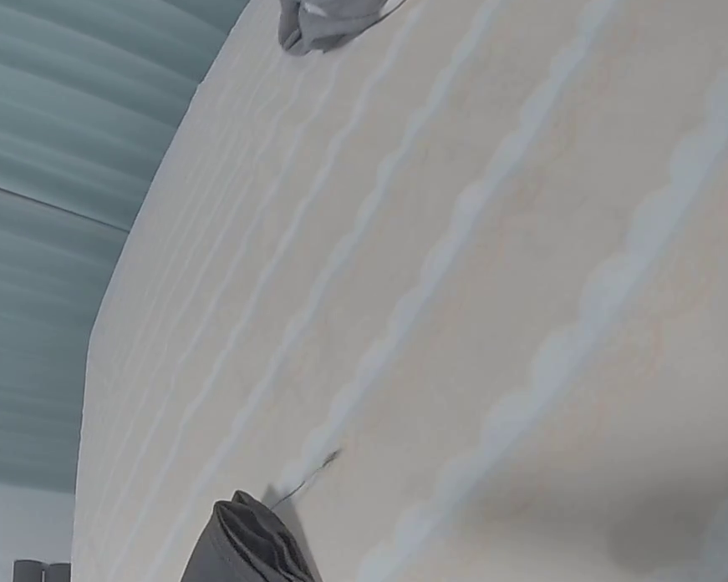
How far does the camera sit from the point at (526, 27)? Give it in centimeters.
21.0
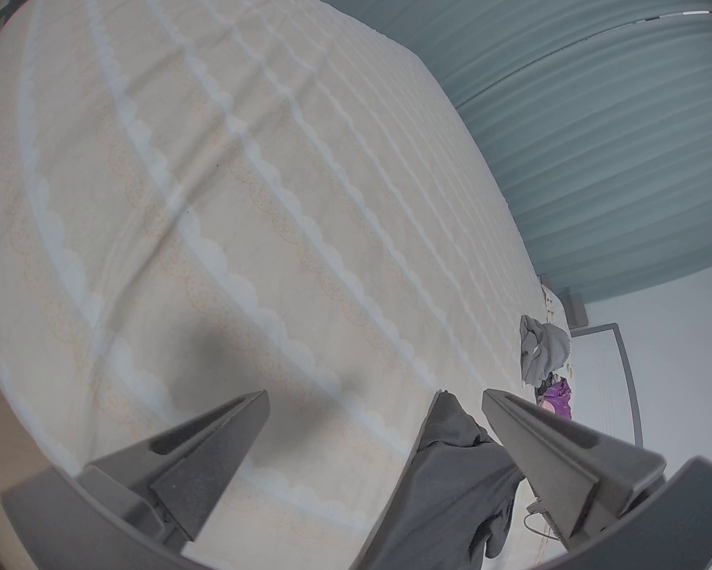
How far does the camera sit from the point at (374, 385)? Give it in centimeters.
18.7
